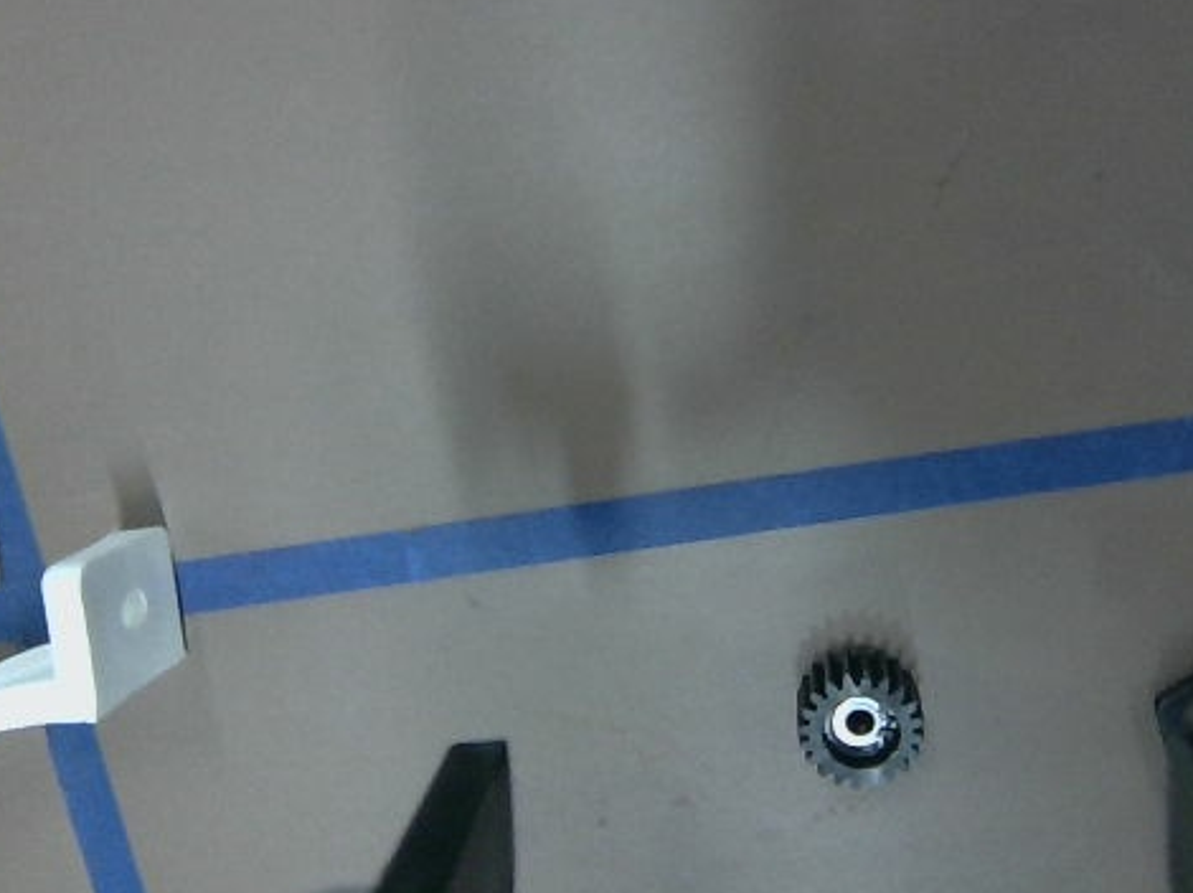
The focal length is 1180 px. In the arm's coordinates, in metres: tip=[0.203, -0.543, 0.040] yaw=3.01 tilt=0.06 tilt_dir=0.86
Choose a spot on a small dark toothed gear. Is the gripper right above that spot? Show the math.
Small dark toothed gear: at (856, 693)
Going straight down, the gripper lands at: (824, 632)
Offset right in the image ≈ 0.005 m
Offset up in the image ≈ -0.009 m
Image right, in the arm's axes = (cos(yaw), sin(yaw)) = (cos(3.01), sin(3.01)) = (-0.991, 0.131)
Image up, in the arm's axes = (-sin(yaw), cos(yaw)) = (-0.131, -0.991)
Move = offset right * image right + offset up * image up = 0.005 * (-0.991, 0.131) + (-0.009) * (-0.131, -0.991) = (-0.004, 0.010) m
Target = tip + move = (0.203, -0.543) + (-0.004, 0.010) = (0.199, -0.533) m
Length of the move = sqrt((-0.004)^2 + 0.010^2) = 0.011 m
Lined up (within 0.02 m)? 0.011 < 0.02, so yes
